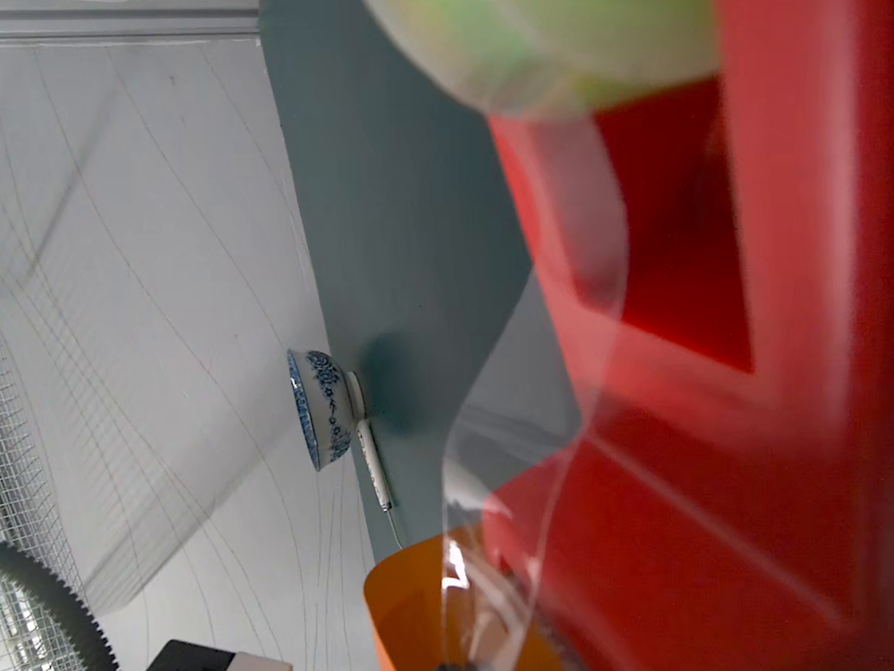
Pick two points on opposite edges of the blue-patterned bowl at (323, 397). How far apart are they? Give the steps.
Actual size ≈ 10.0 cm
Opposite edges: (315, 351), (339, 458)
Size in the image = √((339 - 315)² + (458 - 351)²) = 110 px
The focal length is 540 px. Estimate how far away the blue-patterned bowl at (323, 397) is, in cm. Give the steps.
Distance = focal length · actual size / size in the image = 540 · 10.0 / 110 = 49.1 cm
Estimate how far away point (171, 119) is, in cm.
61.5
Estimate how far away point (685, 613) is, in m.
0.066
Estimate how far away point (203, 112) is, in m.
0.625
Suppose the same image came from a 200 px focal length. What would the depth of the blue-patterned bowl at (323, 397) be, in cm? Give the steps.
Distance = focal length · actual size / size in the image = 200 · 10.0 / 110 = 18.2 cm
